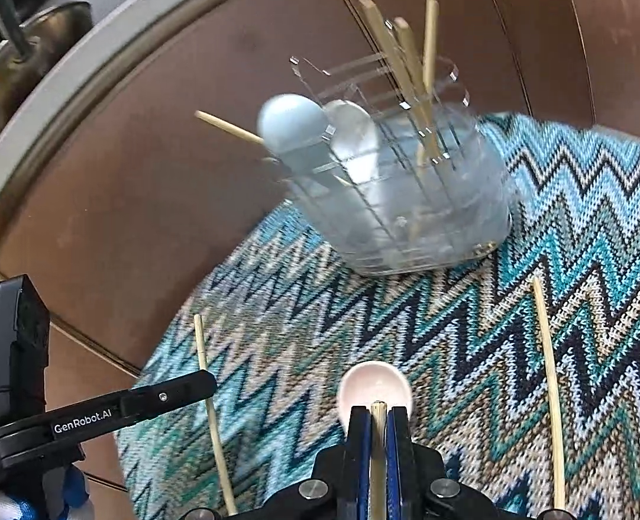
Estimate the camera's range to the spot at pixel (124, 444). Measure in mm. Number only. 356
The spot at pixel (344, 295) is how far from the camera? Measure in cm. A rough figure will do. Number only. 30
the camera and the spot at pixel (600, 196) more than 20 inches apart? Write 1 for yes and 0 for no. 0
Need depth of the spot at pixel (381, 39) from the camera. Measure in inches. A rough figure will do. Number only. 5
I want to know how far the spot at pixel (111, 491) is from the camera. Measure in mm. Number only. 502
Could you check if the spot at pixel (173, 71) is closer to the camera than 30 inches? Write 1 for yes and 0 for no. 1
